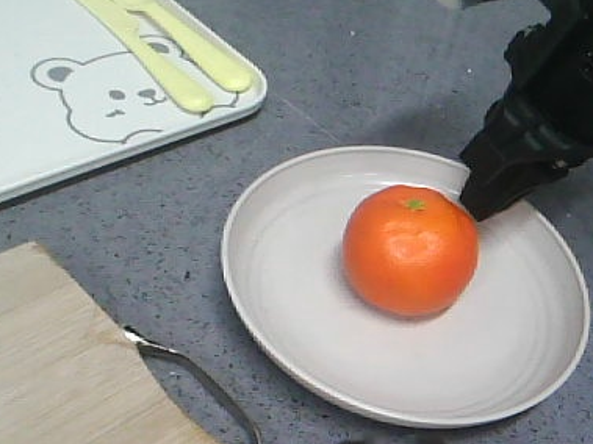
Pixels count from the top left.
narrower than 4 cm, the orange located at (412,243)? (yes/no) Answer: no
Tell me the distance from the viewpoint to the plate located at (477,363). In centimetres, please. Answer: Somewhere near 40.8 cm.
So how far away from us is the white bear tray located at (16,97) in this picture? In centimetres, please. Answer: Depth: 46.1 cm.
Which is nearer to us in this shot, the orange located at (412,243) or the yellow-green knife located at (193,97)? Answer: The nearer one is the orange.
